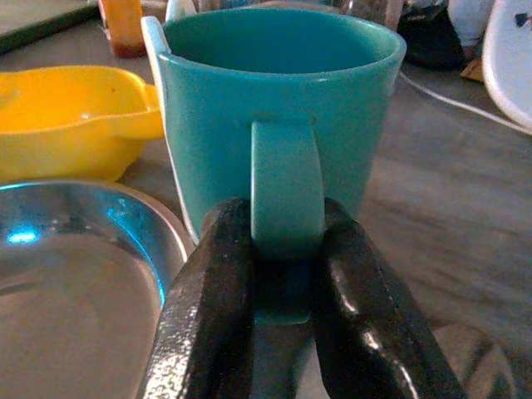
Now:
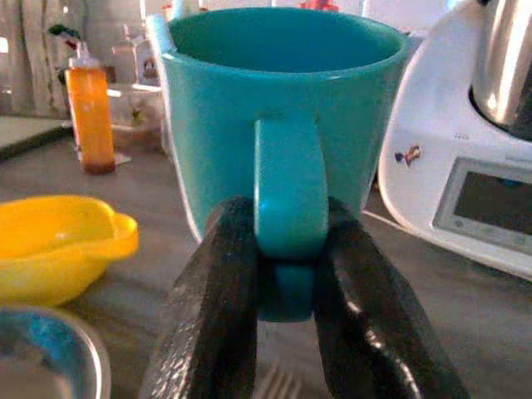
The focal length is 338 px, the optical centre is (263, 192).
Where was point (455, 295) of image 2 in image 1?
out of view
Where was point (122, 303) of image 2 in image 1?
[160, 192]
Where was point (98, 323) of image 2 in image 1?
hidden
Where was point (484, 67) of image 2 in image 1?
out of view
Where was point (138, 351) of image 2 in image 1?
hidden
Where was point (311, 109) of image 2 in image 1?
moved
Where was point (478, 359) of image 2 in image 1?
out of view
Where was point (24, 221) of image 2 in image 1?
[40, 90]
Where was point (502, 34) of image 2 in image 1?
out of view
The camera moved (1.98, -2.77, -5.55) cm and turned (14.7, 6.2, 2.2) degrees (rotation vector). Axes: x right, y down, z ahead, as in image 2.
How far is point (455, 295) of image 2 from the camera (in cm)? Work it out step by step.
In image 1: out of view, so can't triangulate
Depth by eye ≈ 27.3 cm
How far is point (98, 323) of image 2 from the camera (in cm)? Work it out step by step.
In image 1: hidden, so can't triangulate
Depth by eye ≈ 22.4 cm
